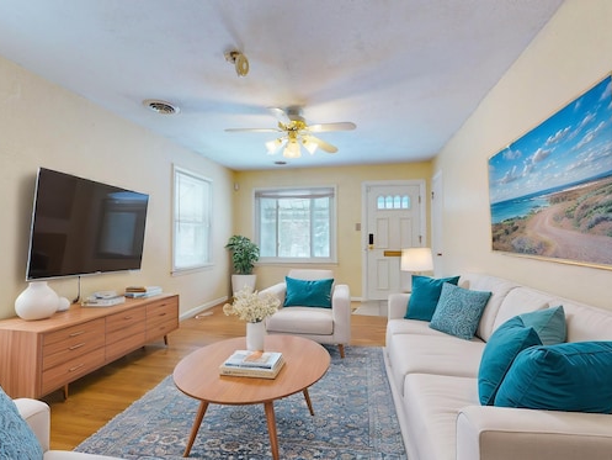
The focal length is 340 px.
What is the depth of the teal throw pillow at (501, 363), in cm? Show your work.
Edge pixels: (534, 329), (478, 401)
Real span ≈ 35.4 cm
Apparent span = √((534 - 478)² + (401 - 329)²) = 91 px
Depth = focal length × real span / apparent span = 340 × 35.4 / 91 = 132.3 cm
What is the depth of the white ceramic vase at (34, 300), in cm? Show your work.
Edge pixels: (14, 302), (59, 302)
Real span ≈ 31.8 cm
Apparent span = 59 - 14 = 45 px
Depth = focal length × real span / apparent span = 340 × 31.8 / 45 = 240.3 cm
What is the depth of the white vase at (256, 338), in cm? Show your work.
Edge pixels: (256, 322), (256, 351)
Real span ≈ 18.4 cm
Apparent span = 351 - 322 = 29 px
Depth = focal length × real span / apparent span = 340 × 18.4 / 29 = 215.7 cm
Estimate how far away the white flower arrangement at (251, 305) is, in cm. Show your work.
Edge pixels: (223, 306), (279, 306)
Real span ≈ 34.9 cm
Apparent span = 279 - 223 = 56 px
Depth = focal length × real span / apparent span = 340 × 34.9 / 56 = 211.9 cm
